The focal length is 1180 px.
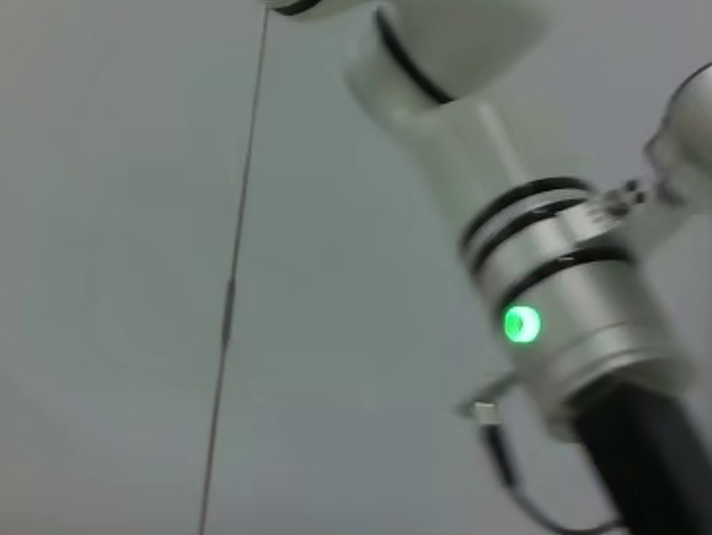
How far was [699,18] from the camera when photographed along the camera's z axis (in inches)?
32.55

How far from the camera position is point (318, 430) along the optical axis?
780mm

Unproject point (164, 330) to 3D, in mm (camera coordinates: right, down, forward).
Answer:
(-124, 41, 758)

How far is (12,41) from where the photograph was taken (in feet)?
2.409

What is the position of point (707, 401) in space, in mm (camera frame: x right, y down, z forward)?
(244, 94, 847)

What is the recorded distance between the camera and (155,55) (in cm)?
75.2

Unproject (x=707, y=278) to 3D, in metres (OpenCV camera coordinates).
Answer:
(0.240, 0.008, 0.839)

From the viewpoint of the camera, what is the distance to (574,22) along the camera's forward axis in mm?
810

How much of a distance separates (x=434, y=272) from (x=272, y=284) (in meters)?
0.109

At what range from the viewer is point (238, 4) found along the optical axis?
76.1 centimetres

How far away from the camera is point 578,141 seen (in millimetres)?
814

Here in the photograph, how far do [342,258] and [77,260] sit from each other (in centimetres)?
17.3

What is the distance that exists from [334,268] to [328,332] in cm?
4.3

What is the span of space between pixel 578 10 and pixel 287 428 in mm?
338

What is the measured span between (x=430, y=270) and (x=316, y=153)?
108 mm

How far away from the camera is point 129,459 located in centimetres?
75.6

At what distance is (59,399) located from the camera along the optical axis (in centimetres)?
74.5

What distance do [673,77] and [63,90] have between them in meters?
0.407
